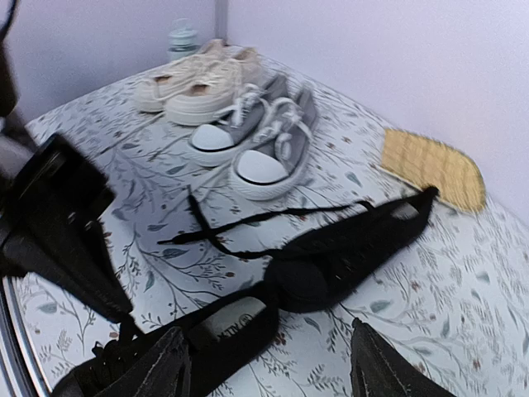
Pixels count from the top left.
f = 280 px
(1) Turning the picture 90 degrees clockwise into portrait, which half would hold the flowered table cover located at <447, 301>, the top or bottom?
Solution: bottom
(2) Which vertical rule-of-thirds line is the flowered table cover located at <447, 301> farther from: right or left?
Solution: left
